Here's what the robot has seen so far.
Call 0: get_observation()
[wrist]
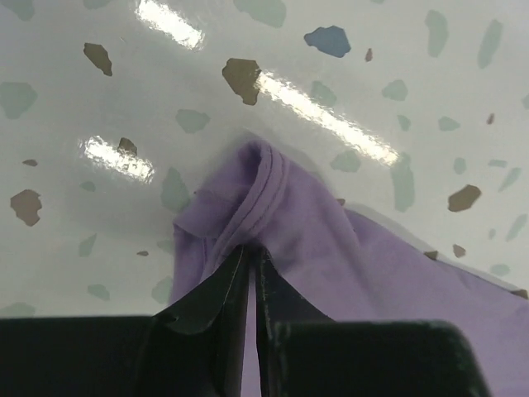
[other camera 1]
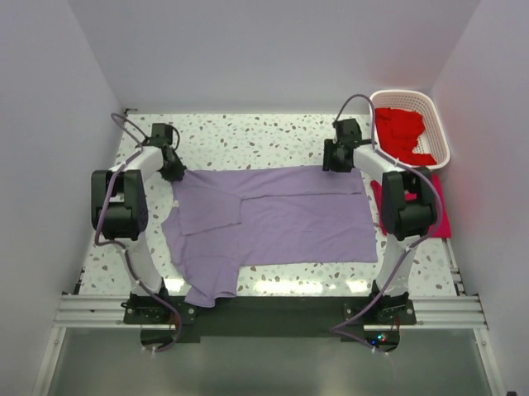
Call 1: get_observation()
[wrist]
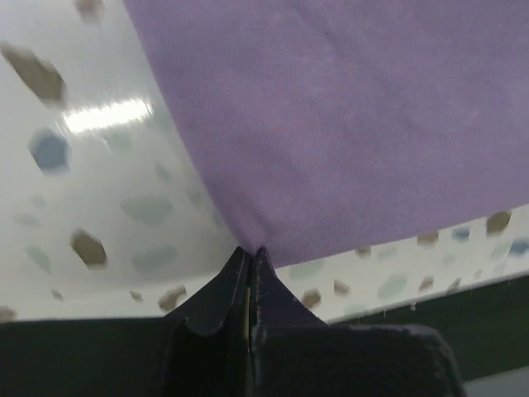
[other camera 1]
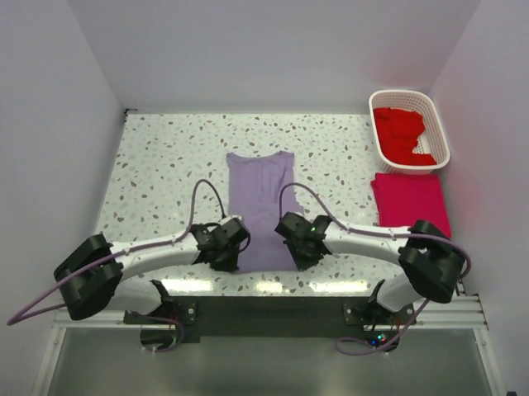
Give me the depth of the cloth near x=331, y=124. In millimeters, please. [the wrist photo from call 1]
approximately 126 mm
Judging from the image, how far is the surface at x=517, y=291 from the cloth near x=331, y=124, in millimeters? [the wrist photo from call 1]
approximately 184 mm
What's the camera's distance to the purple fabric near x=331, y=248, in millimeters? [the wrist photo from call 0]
approximately 170 mm
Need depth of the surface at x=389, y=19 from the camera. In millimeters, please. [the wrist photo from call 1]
approximately 108 mm
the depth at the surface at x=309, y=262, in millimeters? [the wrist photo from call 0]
approximately 171 mm
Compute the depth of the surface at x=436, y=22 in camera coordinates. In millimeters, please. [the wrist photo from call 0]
approximately 136 mm
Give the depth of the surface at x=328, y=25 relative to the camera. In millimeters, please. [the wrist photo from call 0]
approximately 130 mm
